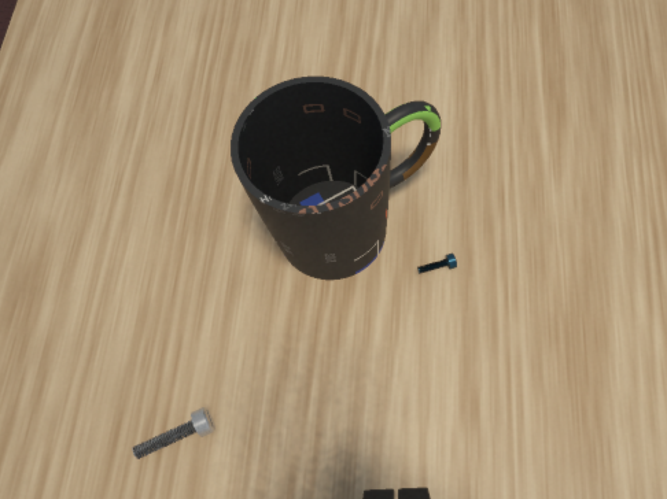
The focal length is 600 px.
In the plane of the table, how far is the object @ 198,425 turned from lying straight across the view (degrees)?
23
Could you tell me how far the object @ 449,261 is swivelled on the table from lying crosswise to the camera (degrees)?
14
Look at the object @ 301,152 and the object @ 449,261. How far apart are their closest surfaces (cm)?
2.6
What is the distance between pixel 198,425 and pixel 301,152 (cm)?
16.6
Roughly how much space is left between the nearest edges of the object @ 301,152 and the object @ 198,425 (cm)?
9.7
